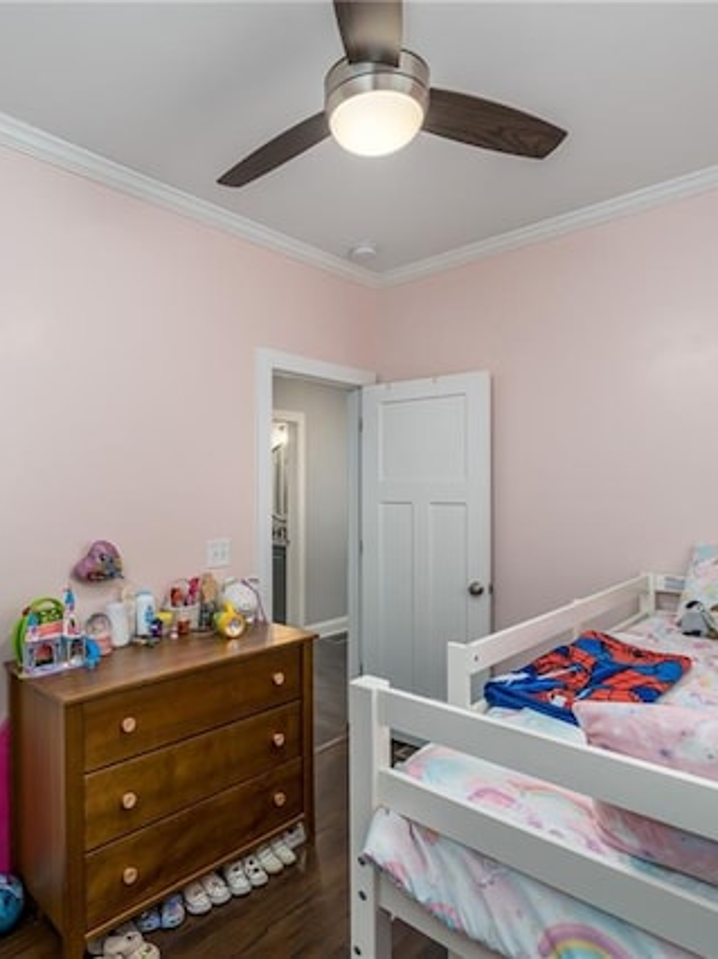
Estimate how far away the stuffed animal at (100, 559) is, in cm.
211.9
